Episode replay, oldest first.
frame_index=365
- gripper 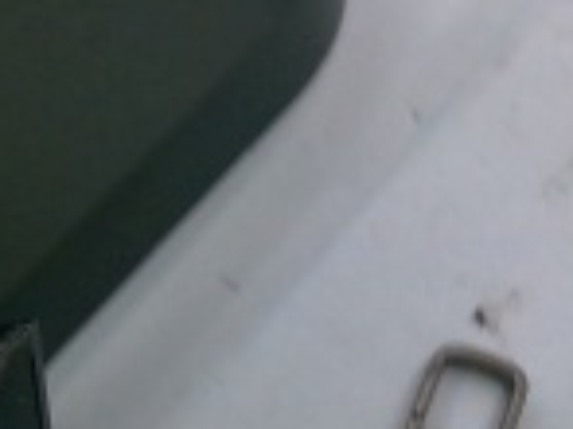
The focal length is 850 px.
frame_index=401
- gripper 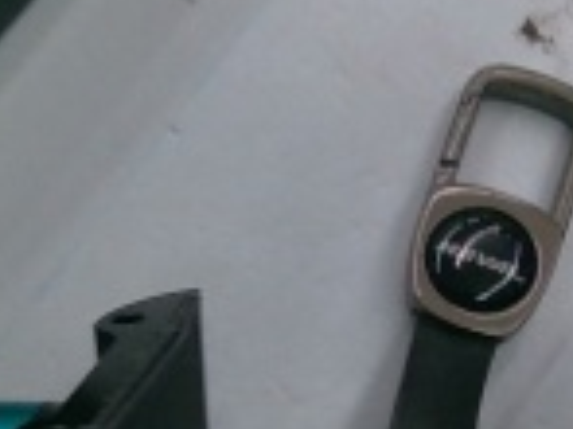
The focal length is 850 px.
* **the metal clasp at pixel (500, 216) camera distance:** 11.9 cm
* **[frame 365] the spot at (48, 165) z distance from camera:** 21.2 cm
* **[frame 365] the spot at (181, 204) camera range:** 19.8 cm
